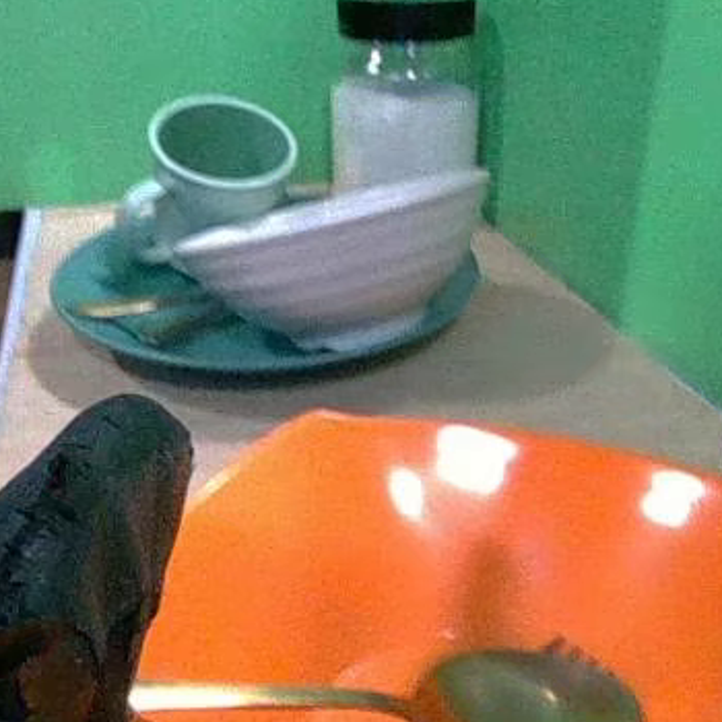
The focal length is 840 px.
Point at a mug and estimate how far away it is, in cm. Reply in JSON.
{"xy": [223, 153], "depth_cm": 46.7}
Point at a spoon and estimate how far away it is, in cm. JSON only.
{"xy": [516, 716], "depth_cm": 20.9}
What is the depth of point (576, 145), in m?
0.452
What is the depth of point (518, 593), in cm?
24.4
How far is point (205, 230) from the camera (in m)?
0.431
